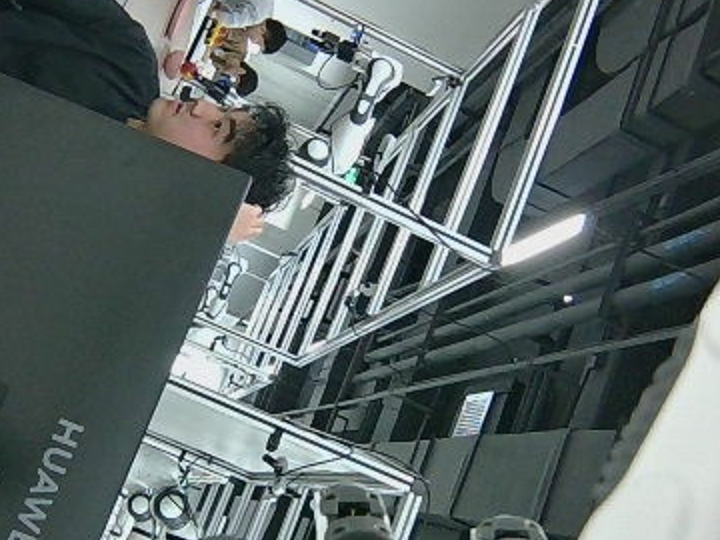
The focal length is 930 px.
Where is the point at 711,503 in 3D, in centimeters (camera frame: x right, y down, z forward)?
(3.0, 2.0, 8.1)

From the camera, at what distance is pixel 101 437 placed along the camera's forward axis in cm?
63.6

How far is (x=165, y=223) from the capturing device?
2.186ft

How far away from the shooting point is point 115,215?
0.662m

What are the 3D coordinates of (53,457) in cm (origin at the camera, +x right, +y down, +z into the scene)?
(-21.5, 13.1, 63.0)

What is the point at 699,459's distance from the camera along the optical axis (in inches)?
3.33

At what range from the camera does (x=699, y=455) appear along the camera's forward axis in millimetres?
85

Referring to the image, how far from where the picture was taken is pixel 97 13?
4.970ft

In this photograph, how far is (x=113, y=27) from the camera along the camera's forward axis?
1544mm

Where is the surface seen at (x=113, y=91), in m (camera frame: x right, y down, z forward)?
(-0.416, -0.302, 1.556)

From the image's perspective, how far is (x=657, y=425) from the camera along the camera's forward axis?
0.093 m

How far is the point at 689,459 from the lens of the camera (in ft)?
0.281
